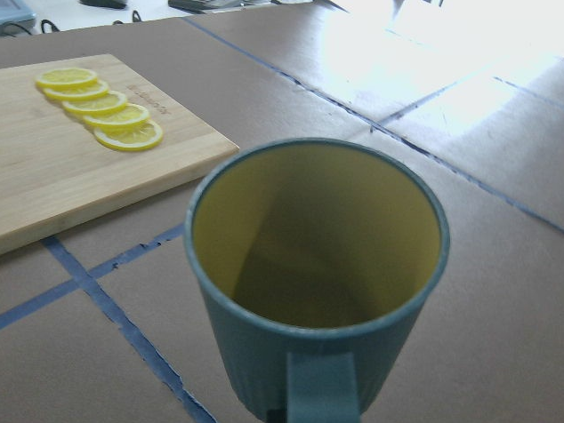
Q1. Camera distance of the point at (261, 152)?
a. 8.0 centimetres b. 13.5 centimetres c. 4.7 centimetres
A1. b

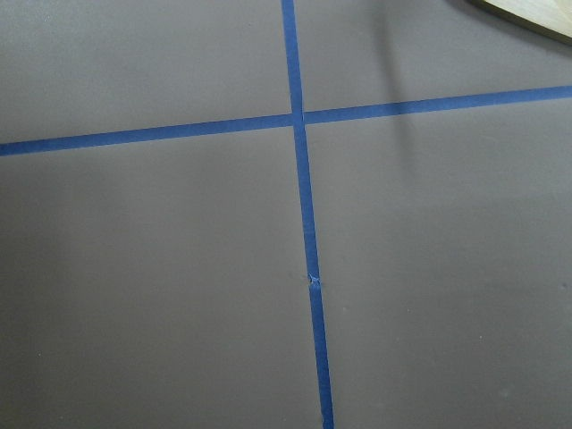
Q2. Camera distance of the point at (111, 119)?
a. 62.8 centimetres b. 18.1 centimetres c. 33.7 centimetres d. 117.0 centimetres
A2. c

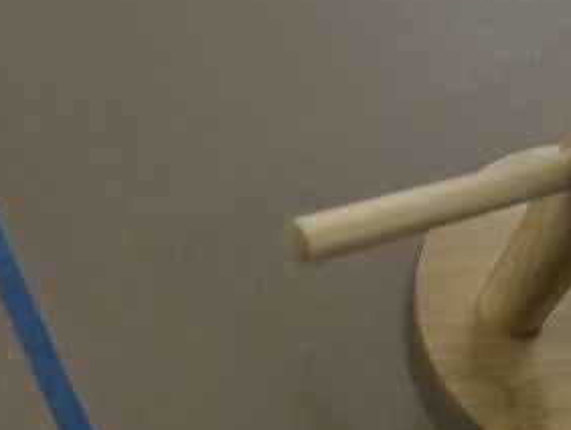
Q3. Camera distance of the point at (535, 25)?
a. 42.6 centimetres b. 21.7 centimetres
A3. a

